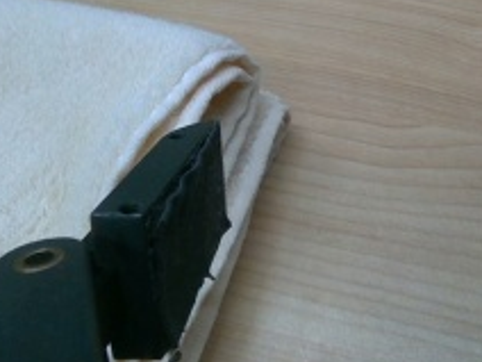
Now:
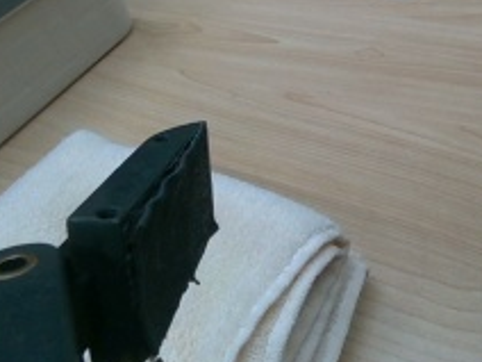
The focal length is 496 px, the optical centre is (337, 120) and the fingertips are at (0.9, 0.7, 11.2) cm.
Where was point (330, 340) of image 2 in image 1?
[243, 180]
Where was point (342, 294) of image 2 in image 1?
[255, 132]
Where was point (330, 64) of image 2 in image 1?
out of view
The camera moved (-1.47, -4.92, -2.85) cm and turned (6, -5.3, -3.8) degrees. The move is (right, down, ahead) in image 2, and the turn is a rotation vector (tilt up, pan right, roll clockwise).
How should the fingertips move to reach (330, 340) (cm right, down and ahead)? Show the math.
Same point in image 1: (243, 180)
Lens distortion: small
Corrected for the turn = (243, 180) rotated by (-6, 5.3, 3.8) degrees = (283, 227)
Shift in y = 227 - 340 = -113 px
Pixels from centre = 227 - 120 = 107 px
Depth = (focal length * move down - pixels from centre * move ahead) / shift = (496 * (-4.92) - 107 * (-2.85)) / (-113) = (-2440.32 - (-304.95)) / (-113) = -2135.37 / (-113) = 18.9 cm
Right of the camera = (x - centre x) * depth / focal length = (330 - 337) * 18.9 / 496 = -0.3 cm
Down from the camera = (y - centre y) * depth / focal length = (340 - 120) * 18.9 / 496 = 8.4 cm
From the fingertips = (right, down, depth) - fingertips = (-0.3, 8.4, 18.9) - (0.9, 0.7, 11.2) = (-1.2, 7.7, 7.7) cm
Between the fingers? no
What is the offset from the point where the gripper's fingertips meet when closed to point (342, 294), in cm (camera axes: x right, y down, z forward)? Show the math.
Same point in image 1: (255, 132)
Lens distortion: small
Corrected for the turn = (255, 132) rotated by (-6, 5.3, 3.8) degrees = (299, 180)
Shift in y = 180 - 294 = -114 px
Pixels from centre = 180 - 120 = 60 px
Depth = (focal length * move down - pixels from centre * move ahead) / shift = (496 * (-4.92) - 60 * (-2.85)) / (-114) = (-2440.32 - (-171)) / (-114) = -2269.32 / (-114) = 19.9 cm
Right of the camera = (x - centre x) * depth / focal length = (342 - 337) * 19.9 / 496 = 0.2 cm
Down from the camera = (y - centre y) * depth / focal length = (294 - 120) * 19.9 / 496 = 7.0 cm
From the fingertips = (right, down, depth) - fingertips = (0.2, 7.0, 19.9) - (0.9, 0.7, 11.2) = (-0.7, 6.3, 8.7) cm
Between the fingers? no
